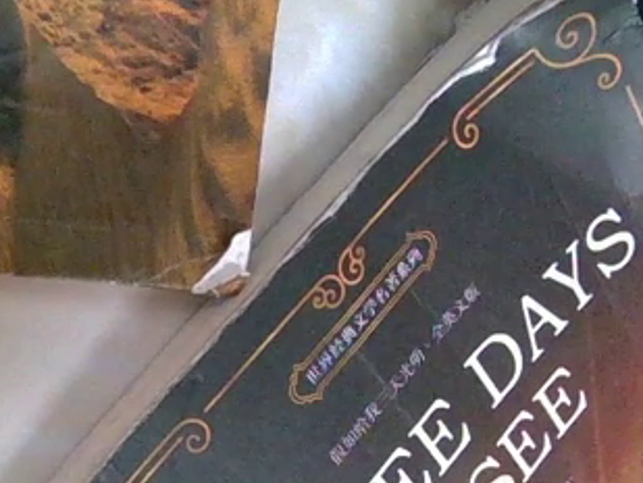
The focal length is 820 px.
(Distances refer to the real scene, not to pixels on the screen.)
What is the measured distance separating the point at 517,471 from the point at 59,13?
119 mm

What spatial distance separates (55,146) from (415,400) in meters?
0.078

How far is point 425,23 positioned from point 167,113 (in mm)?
64

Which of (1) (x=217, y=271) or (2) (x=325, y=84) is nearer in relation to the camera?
(1) (x=217, y=271)

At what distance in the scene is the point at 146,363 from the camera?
0.131 meters

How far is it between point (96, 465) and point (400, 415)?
0.056m

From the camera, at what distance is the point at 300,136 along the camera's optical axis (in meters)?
0.150

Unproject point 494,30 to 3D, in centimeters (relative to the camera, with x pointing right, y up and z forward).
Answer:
(3.0, 3.8, 16.0)

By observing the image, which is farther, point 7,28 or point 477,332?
point 477,332

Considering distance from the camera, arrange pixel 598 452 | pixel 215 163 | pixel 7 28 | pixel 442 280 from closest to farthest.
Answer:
pixel 7 28
pixel 215 163
pixel 442 280
pixel 598 452

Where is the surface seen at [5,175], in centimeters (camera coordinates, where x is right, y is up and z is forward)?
(-4.4, 0.9, 11.0)

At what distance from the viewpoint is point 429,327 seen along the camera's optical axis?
15.1 cm

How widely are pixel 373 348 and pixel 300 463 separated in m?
0.024

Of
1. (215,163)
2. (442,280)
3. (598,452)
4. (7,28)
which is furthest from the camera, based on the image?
(598,452)

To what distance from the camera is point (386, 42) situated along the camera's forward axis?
0.162 meters

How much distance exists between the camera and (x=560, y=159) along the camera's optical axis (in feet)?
0.545

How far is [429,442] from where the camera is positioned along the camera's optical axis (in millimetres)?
152

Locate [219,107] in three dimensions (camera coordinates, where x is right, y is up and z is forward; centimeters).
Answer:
(-1.6, 2.1, 13.1)

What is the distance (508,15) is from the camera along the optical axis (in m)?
0.161

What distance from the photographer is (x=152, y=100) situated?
0.406 ft

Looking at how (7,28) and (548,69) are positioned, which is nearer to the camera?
(7,28)

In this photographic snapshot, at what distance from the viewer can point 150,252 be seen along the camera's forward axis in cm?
12.5
